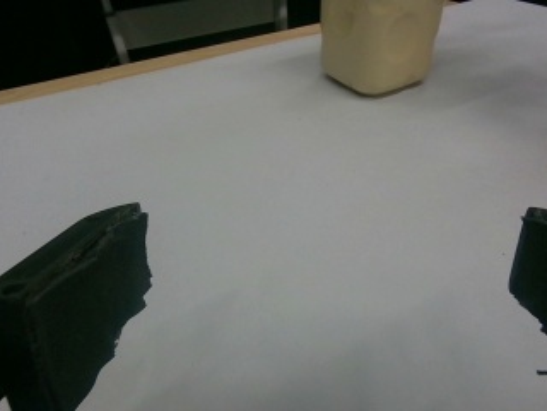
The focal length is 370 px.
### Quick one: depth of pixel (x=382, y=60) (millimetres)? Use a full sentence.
Seen from the camera, pixel (x=382, y=60) lies at a depth of 298 mm.

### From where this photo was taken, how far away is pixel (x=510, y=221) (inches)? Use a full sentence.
The camera is separated from pixel (x=510, y=221) by 8.0 in.

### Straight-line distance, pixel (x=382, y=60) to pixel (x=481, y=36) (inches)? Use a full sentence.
Pixel (x=382, y=60) and pixel (x=481, y=36) are 8.7 in apart.

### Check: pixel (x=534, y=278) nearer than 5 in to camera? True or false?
True

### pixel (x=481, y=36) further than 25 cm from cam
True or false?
True

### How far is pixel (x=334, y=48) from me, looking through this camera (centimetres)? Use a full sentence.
Pixel (x=334, y=48) has a depth from the camera of 32.5 cm.

